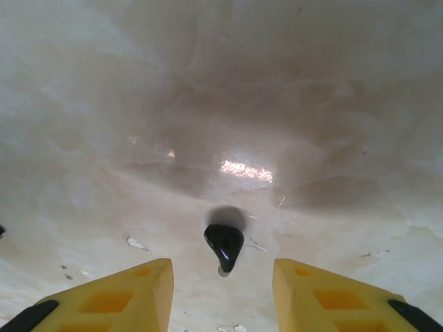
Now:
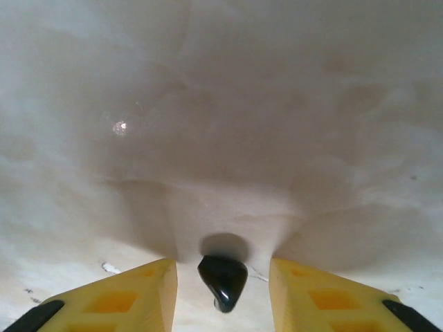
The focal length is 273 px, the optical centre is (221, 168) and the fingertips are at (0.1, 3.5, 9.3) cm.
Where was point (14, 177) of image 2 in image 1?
[64, 163]
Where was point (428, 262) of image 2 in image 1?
[388, 226]
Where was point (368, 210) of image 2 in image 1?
[333, 181]
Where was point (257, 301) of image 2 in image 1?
[256, 272]
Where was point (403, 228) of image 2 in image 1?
[363, 196]
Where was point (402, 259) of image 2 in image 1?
[367, 224]
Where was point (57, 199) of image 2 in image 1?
[95, 180]
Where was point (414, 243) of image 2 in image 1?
[374, 208]
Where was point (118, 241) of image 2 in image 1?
[140, 216]
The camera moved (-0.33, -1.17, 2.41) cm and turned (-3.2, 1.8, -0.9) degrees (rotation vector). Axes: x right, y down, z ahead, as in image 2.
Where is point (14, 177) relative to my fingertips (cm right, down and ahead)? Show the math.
In image 1: (64, 163)
Lens distortion: small
Corrected for the turn = (64, 163) rotated by (3.2, -1.8, 0.9) degrees = (52, 145)
Parallax in x = 52 − 14 = 38 px
Pixels from centre = 52 − 221 = -169 px
Depth = (focal length × move right − pixels from centre × move ahead) ÷ parallax = (273 × (-0.33) − (-169) × 2.41) ÷ 38 = (-90.09 − (-407.29)) ÷ 38 = 317.2 ÷ 38 = 8.3 cm
Right of the camera = (x − centre x) × depth ÷ focal length = (14 − 221) × 8.3 ÷ 273 = -6.3 cm
Down from the camera = (y − centre y) × depth ÷ focal length = (177 − 168) × 8.3 ÷ 273 = 0.3 cm
Offset = (right, down, depth) − fingertips = (-6.3, 0.3, 8.3) − (0.1, 3.5, 9.3) = (-6.4, -3.2, -1.0) cm
If I closed now, would that point be between the fingertips? no
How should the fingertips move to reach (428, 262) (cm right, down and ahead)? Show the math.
In image 1: (388, 226)
Lens distortion: small
Corrected for the turn = (388, 226) rotated by (3.2, -1.8, 0.9) degrees = (374, 212)
Parallax in x = 374 − 428 = -54 px
Pixels from centre = 374 − 221 = 153 px
Depth = (focal length × move right − pixels from centre × move ahead) ÷ parallax = (273 × (-0.33) − 153 × 2.41) ÷ (-54) = (-90.09 − 368.73) ÷ (-54) = -458.82 ÷ (-54) = 8.5 cm
Right of the camera = (x − centre x) × depth ÷ focal length = (428 − 221) × 8.5 ÷ 273 = 6.4 cm
Down from the camera = (y − centre y) × depth ÷ focal length = (262 − 168) × 8.5 ÷ 273 = 2.9 cm
Offset = (right, down, depth) − fingertips = (6.4, 2.9, 8.5) − (0.1, 3.5, 9.3) = (6.3, -0.6, -0.8) cm
If I closed now, would that point be between the fingertips? no
